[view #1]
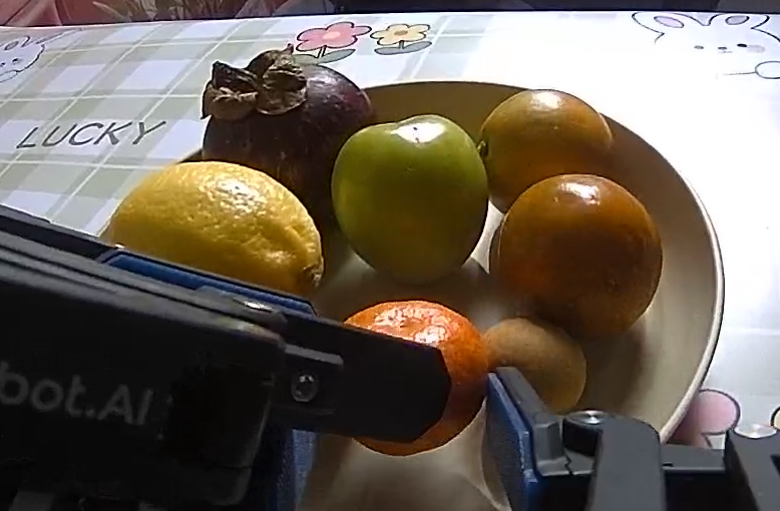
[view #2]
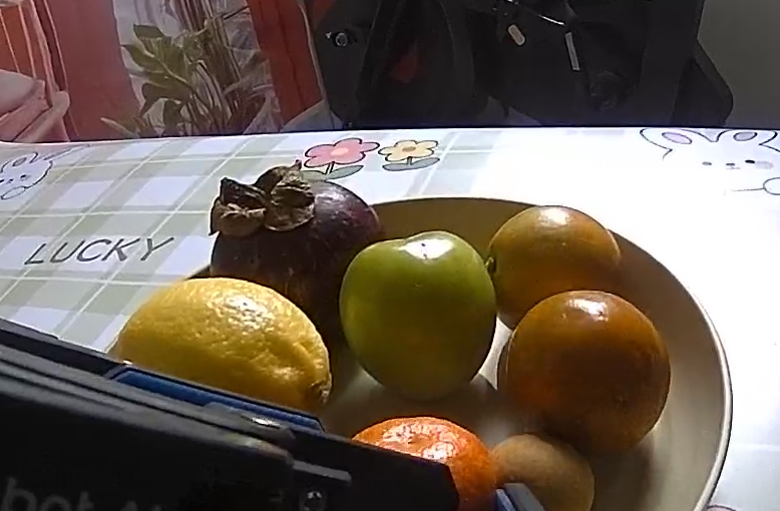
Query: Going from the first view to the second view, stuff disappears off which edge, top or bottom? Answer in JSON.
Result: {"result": "bottom"}
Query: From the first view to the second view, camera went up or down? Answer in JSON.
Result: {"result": "up"}
